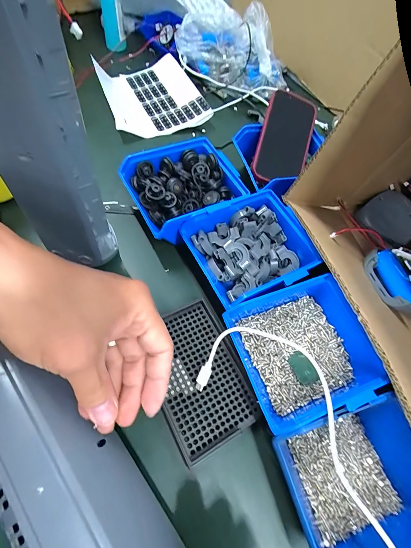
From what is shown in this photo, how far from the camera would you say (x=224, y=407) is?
0.853 ft

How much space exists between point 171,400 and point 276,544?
145mm

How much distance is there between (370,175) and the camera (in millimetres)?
351

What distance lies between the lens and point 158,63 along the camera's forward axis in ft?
1.797

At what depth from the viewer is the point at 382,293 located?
306 mm

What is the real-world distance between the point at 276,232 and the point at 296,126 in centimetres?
44.9

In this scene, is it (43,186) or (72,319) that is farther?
(43,186)

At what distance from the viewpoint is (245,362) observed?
27.6 cm

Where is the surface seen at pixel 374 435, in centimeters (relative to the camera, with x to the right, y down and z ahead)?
(17.2, 16.5, 27.1)

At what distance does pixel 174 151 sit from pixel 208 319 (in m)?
0.228

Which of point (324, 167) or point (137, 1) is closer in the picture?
point (324, 167)

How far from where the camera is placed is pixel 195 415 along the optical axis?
0.252 meters

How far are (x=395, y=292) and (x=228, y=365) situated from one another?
207mm

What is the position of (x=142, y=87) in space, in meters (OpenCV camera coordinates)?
(-0.126, -0.368, 0.531)

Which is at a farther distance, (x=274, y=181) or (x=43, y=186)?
(x=274, y=181)

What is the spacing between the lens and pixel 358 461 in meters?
0.258

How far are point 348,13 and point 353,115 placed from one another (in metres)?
0.844

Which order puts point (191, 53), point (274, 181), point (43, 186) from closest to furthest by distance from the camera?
1. point (43, 186)
2. point (274, 181)
3. point (191, 53)

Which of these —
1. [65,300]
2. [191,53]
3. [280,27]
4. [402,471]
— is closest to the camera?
[65,300]

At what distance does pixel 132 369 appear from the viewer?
20.5cm

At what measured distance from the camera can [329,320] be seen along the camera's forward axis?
30.7 cm

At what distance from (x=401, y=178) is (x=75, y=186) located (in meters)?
0.412

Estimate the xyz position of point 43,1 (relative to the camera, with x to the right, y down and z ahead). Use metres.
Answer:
(-0.085, -0.142, 0.140)
